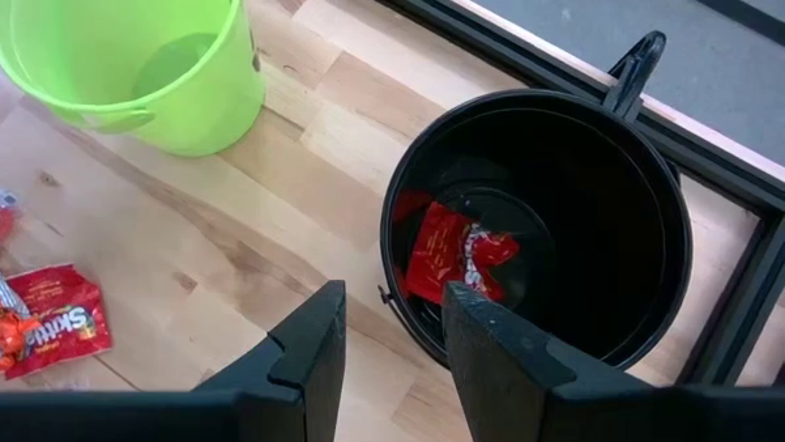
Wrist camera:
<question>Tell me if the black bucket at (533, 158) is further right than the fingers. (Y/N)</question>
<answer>Y</answer>
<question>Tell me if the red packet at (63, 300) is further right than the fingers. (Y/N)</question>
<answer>N</answer>
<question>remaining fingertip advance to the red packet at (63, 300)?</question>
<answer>Around 18.0 centimeters to go.</answer>
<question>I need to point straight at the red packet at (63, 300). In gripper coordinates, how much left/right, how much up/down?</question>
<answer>Move the gripper 23.6 centimeters left and 10.2 centimeters down.</answer>
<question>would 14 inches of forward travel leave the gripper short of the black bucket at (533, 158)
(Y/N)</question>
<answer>N</answer>
